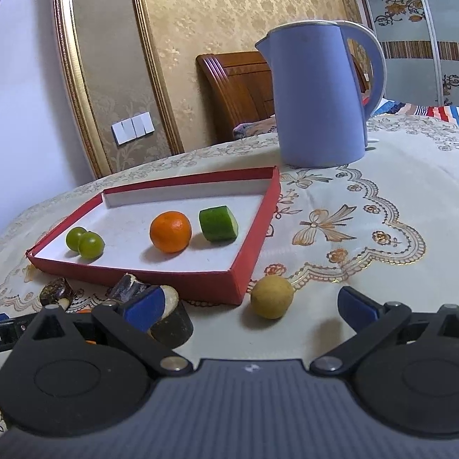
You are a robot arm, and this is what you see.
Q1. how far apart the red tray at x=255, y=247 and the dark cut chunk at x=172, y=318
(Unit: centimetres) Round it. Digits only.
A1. 10

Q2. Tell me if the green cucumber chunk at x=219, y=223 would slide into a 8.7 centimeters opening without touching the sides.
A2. Yes

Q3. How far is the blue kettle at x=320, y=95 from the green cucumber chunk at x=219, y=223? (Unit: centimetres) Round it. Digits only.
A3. 25

